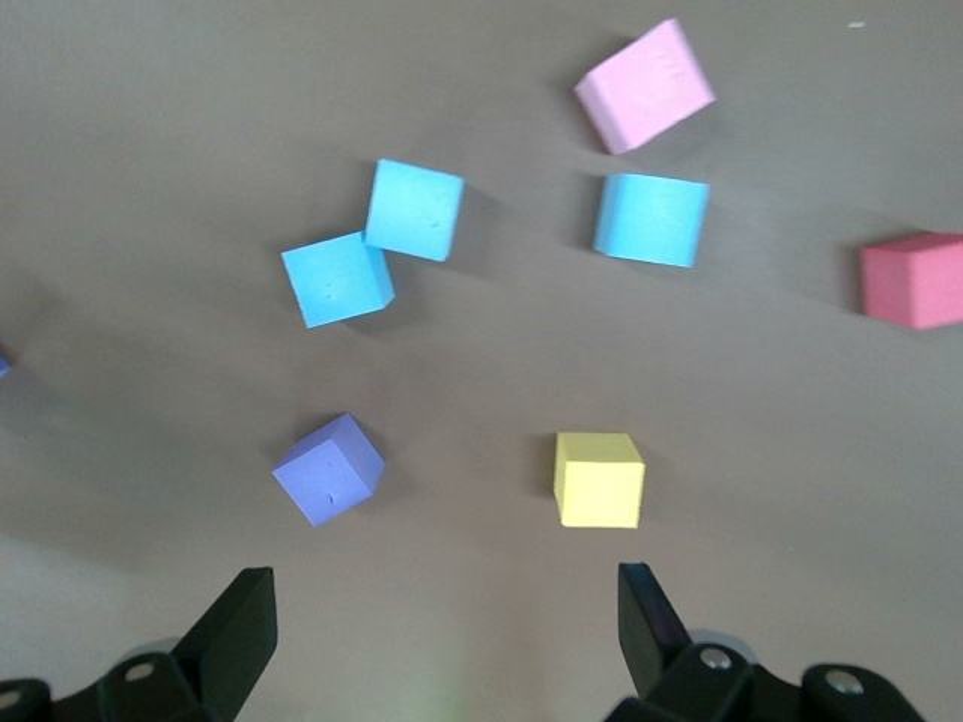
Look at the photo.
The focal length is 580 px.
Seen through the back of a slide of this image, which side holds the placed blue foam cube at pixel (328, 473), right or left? right
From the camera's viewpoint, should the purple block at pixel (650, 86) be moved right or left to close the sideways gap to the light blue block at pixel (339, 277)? left
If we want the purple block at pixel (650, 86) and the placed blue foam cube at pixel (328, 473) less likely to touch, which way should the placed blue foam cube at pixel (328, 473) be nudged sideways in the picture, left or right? left
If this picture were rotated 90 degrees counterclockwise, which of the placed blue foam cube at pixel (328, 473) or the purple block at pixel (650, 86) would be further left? the purple block
